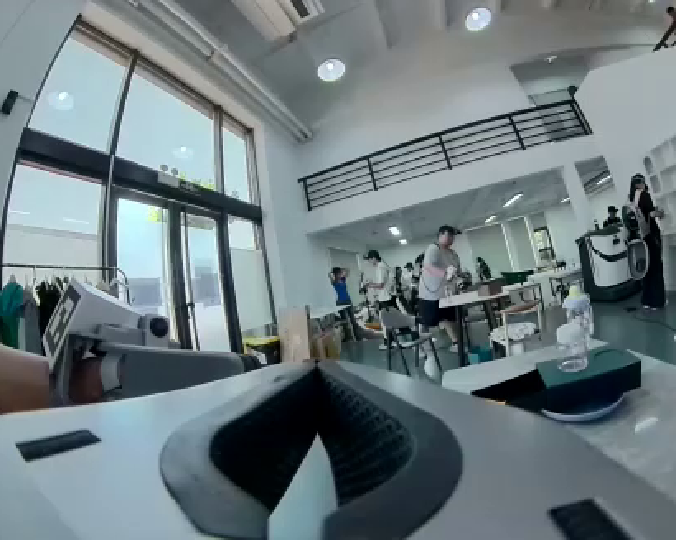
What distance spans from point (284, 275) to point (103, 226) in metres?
2.704

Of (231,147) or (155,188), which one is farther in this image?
(231,147)

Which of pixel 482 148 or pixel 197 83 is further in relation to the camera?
pixel 482 148

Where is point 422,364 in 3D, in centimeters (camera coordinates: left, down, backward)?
(-116.0, 130.8, -325.3)

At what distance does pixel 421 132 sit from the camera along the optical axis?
4140mm

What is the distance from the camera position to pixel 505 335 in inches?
82.05

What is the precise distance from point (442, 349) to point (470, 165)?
321.2cm

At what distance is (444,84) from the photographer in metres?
3.874

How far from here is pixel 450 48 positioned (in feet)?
12.055

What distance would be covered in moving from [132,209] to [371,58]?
4979 millimetres

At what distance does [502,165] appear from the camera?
3.770 m

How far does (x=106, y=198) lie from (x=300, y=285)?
3.247m

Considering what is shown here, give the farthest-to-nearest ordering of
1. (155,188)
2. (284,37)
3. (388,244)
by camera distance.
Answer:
(388,244) > (284,37) > (155,188)

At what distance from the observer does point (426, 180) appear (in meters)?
4.243

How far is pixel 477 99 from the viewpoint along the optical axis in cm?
375.4

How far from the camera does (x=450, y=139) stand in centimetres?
400.5

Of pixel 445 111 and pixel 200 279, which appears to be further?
pixel 445 111

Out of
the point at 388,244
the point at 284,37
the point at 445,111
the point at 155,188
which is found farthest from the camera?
the point at 388,244

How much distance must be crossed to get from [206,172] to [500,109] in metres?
5.332

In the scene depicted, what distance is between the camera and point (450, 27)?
351.8cm

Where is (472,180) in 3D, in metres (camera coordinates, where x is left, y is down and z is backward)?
(-2.443, -1.562, -3.973)

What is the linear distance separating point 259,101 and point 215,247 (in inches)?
109.86

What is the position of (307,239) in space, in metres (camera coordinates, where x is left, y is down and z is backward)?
(0.604, -0.602, -4.837)
